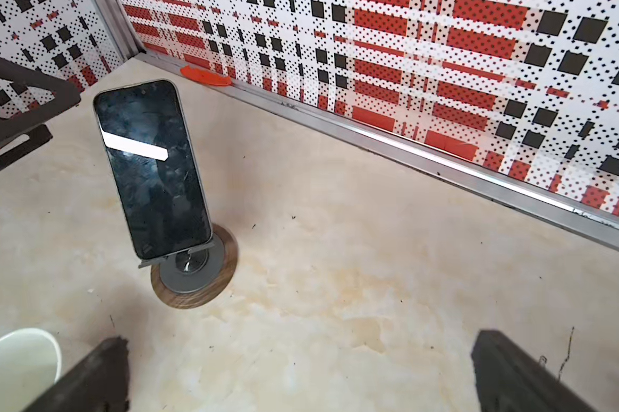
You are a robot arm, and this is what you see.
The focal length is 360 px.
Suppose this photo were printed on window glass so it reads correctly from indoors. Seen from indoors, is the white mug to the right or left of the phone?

left

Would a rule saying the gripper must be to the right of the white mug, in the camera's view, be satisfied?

yes

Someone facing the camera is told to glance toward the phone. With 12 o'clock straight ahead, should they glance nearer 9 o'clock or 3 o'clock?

3 o'clock

